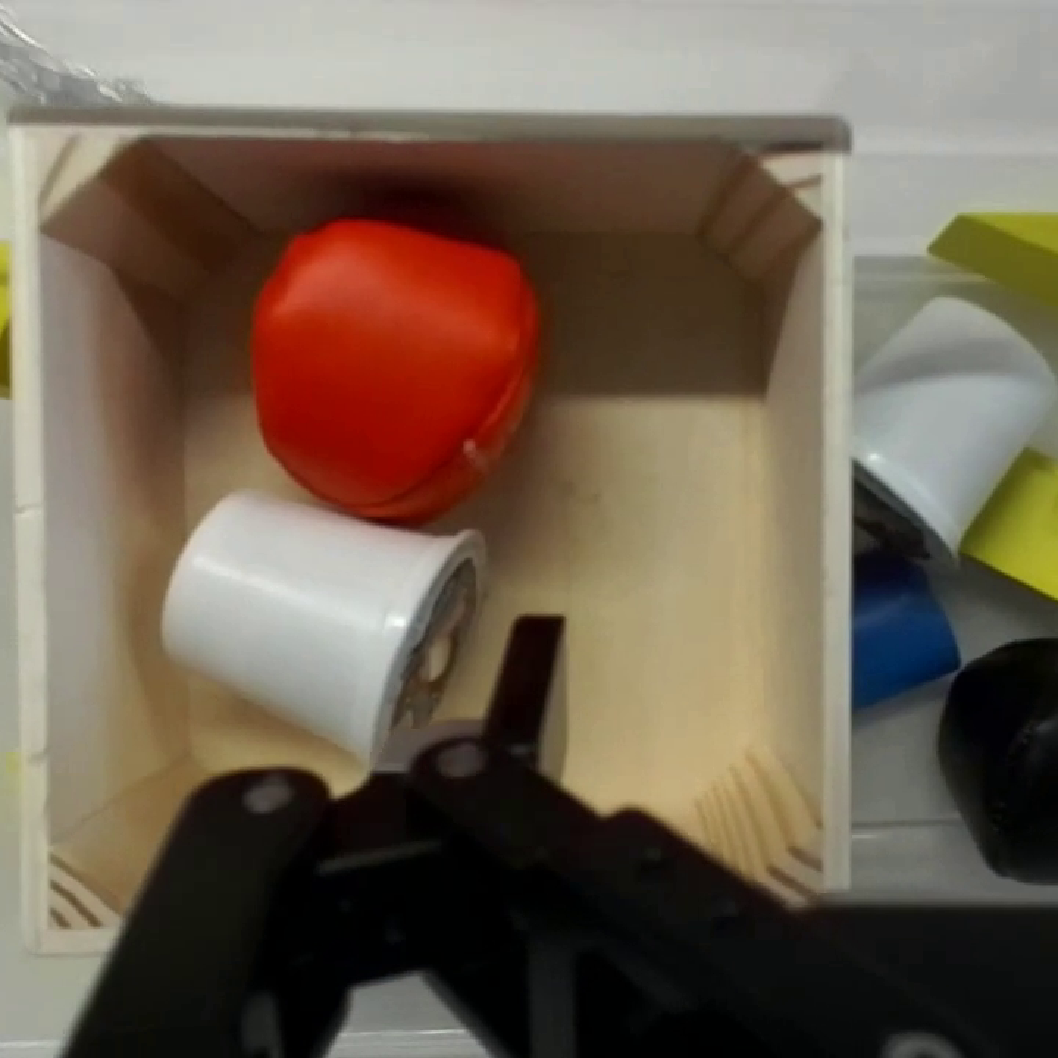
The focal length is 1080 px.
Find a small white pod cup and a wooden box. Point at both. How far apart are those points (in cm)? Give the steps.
Small white pod cup: pixel (318, 600), depth ≈ 17.8 cm
Wooden box: pixel (657, 509), depth ≈ 21.7 cm
Difference across the image ≈ 5.9 cm
Depth difference = 21.7 - 17.8 = 3.9 cm
Total distance = sqrt(difference across the image^2 + depth difference^2) = sqrt(5.9^2 + 3.9^2) = 7.1 cm
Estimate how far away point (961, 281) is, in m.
0.266
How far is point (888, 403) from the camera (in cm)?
22.4
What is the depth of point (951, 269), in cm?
26.5
